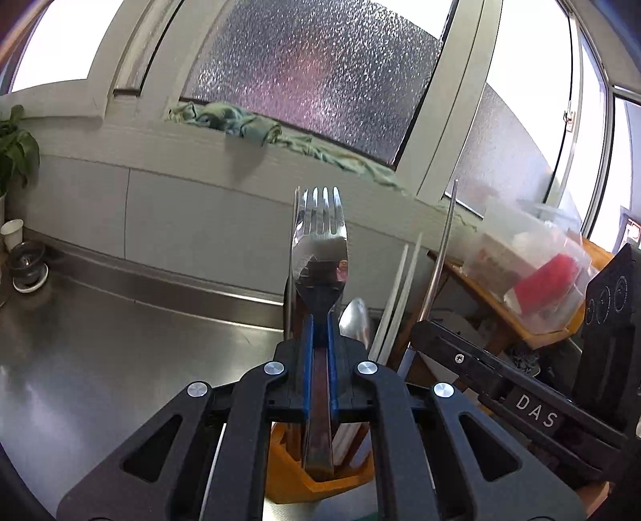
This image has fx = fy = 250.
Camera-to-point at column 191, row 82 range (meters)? 0.229
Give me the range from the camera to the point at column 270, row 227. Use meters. 0.314
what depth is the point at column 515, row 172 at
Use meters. 0.417
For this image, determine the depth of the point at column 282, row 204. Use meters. 0.302
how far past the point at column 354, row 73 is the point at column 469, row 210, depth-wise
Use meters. 0.160
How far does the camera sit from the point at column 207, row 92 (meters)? 0.244
